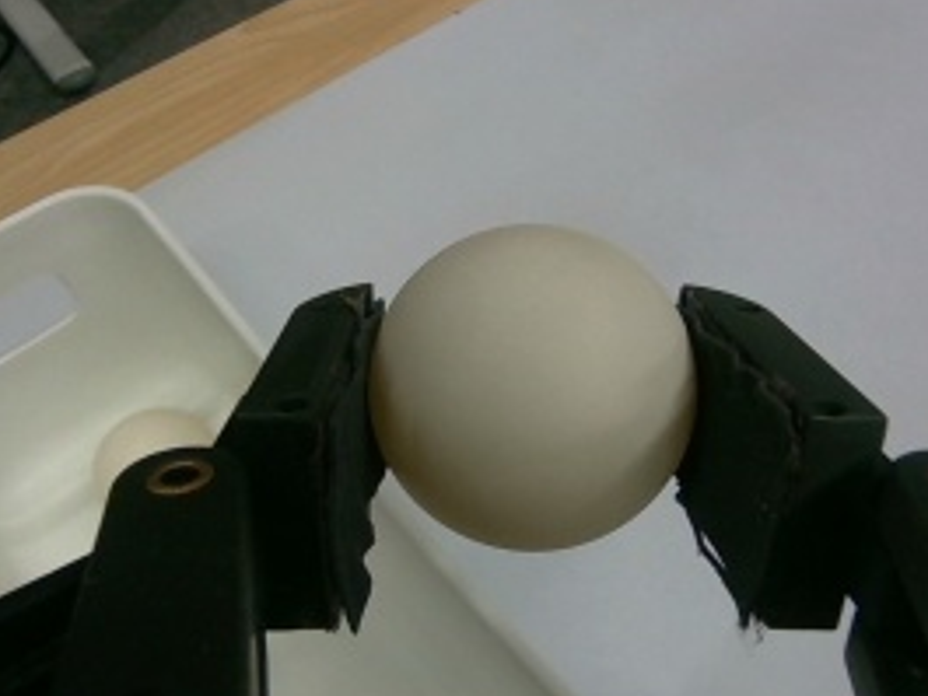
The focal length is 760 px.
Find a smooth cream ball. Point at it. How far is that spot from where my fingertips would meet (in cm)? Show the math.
Where the fingertips would meet: pixel (524, 369), depth: about 11.2 cm
Smooth cream ball: pixel (530, 382), depth: about 8.4 cm
Ahead = object depth - fingertip depth = 8.4 - 11.2 = -2.8 cm
Right of the fingertips: about -0.2 cm
Down from the fingertips: about 0.0 cm
Distance = sqrt(ahead^2 + right^2 + down^2) = sqrt((-2.8)^2 + (-0.2)^2 + 0.0^2) = 2.8 cm
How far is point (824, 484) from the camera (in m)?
0.074
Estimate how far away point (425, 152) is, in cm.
34.6
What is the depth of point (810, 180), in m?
0.338
